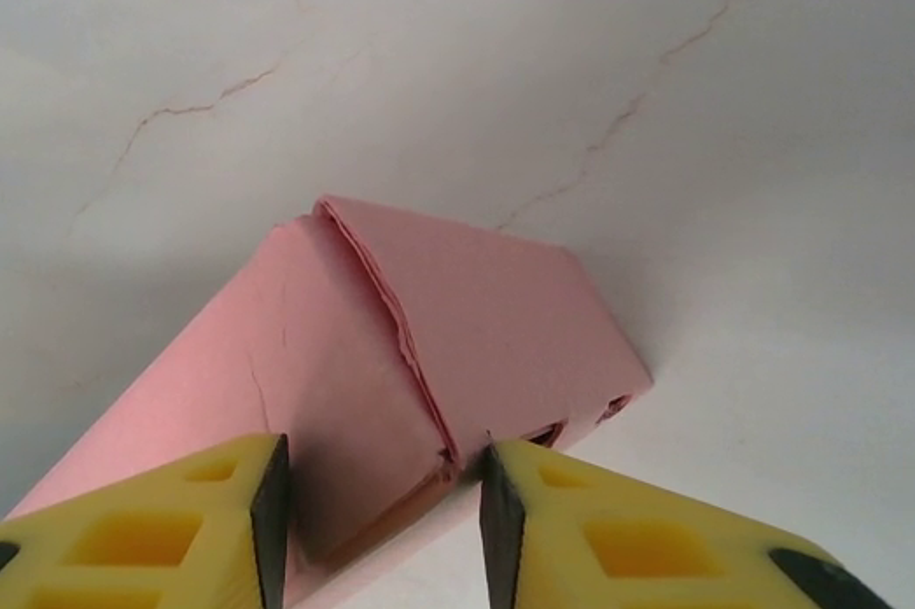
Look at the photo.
1. Sighting down the gripper, is the pink card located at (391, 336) within 0.4 inches of that line?
No.
